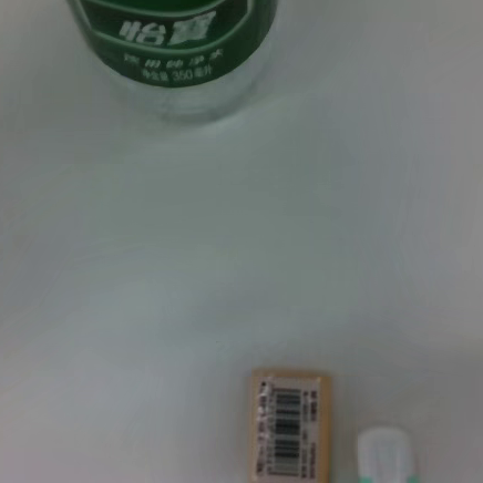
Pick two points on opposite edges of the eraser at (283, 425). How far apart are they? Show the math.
Actual size ~ 2.1 cm
Edges: (250, 425), (330, 425)
Size in the image = 330 - 250 = 80 px
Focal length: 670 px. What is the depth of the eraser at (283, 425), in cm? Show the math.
Distance from the camera = focal length * actual size / size in the image = 670 * 2.1 / 80 = 17.6 cm
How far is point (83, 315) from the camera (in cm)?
20.4
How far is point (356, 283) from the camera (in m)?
0.20
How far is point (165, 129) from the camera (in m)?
0.22
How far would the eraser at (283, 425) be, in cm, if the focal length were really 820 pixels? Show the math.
Distance from the camera = focal length * actual size / size in the image = 820 * 2.1 / 80 = 21.5 cm
